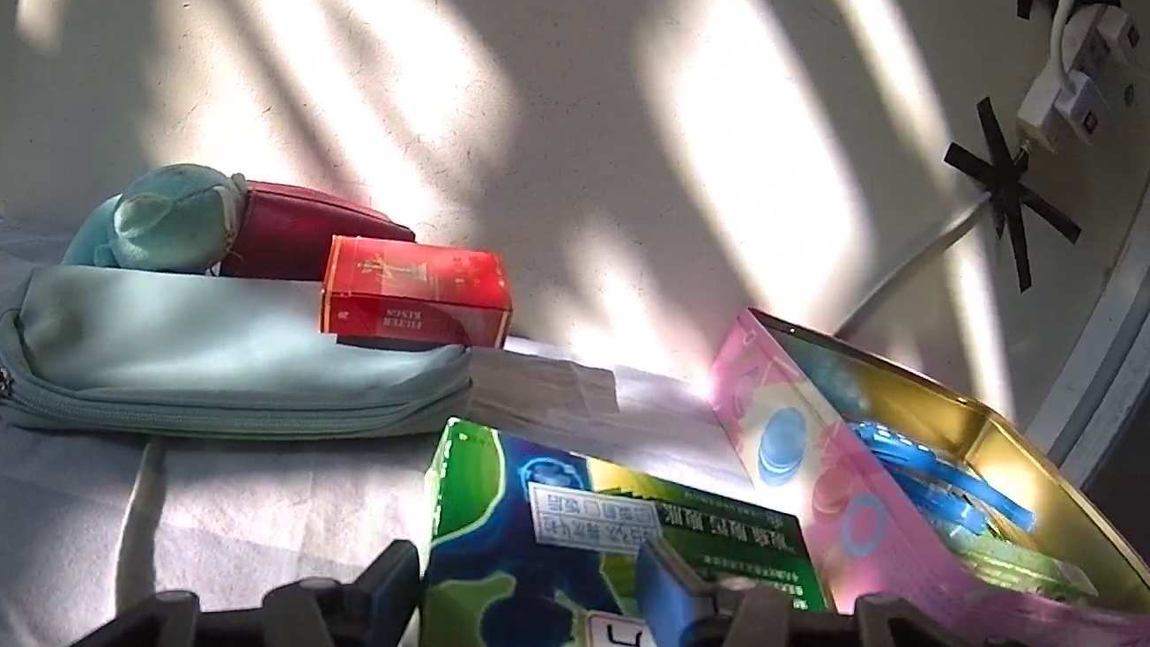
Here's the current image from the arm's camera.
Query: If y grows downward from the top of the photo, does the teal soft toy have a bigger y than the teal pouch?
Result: no
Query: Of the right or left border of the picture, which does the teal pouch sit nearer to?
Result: left
